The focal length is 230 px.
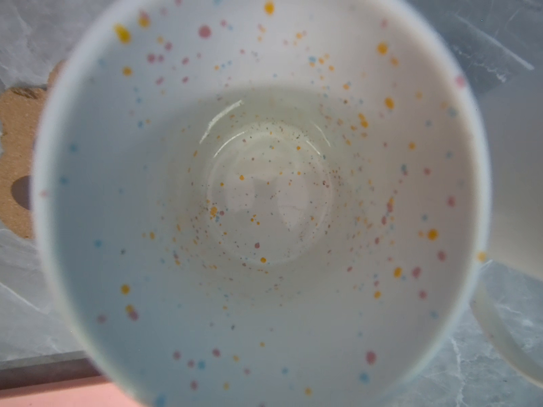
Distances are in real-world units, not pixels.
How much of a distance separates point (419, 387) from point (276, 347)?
17.6 cm

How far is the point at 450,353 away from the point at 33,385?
28.8 centimetres

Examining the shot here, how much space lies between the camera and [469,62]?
0.493 feet

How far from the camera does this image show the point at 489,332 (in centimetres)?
9.9

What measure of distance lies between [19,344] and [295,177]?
0.205 m

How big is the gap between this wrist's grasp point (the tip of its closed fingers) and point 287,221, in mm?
55

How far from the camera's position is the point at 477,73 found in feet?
0.497

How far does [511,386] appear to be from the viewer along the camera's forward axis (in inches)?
7.11

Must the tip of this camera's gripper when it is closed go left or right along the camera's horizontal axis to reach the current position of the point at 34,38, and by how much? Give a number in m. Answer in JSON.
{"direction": "left", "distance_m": 0.142}

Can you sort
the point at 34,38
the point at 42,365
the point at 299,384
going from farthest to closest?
the point at 42,365
the point at 34,38
the point at 299,384

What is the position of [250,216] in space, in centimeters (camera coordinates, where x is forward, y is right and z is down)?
(13.3, -1.2, 0.7)

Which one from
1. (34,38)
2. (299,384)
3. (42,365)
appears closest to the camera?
(299,384)

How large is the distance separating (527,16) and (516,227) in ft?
0.584

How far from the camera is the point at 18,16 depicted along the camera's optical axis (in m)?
0.136

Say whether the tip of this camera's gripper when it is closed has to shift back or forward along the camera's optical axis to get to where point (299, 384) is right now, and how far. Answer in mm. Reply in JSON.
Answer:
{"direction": "back", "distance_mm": 34}

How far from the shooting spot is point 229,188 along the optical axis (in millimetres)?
131

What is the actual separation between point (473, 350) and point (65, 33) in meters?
0.347

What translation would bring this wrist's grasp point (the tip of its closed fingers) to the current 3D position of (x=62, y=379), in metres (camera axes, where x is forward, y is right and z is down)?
(0.064, -0.141, 0.061)

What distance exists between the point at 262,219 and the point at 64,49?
0.152m

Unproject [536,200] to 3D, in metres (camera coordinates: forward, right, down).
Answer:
(0.064, 0.078, -0.001)

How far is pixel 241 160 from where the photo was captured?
5.10 inches

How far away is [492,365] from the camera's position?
177mm

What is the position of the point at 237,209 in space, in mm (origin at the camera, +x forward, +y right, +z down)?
(132, -20, 3)

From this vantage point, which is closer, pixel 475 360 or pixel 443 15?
pixel 443 15

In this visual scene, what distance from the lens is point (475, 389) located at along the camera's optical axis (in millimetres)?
179

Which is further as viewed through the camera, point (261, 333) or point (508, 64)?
point (508, 64)
